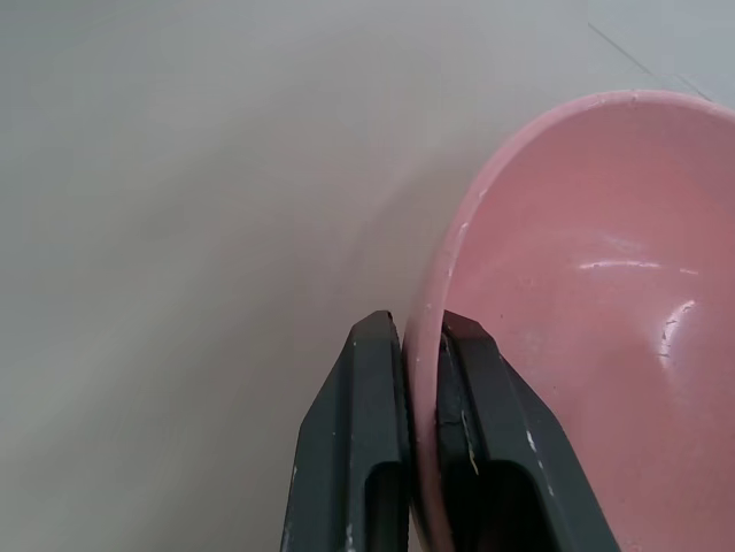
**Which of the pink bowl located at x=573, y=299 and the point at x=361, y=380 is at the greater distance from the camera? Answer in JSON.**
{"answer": "pink bowl located at x=573, y=299"}

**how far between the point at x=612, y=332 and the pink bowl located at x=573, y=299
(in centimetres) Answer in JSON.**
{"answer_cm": 1.6}

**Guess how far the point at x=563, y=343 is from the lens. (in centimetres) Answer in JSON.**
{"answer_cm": 12.3}

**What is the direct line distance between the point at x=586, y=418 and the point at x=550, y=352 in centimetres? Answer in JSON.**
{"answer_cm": 2.0}

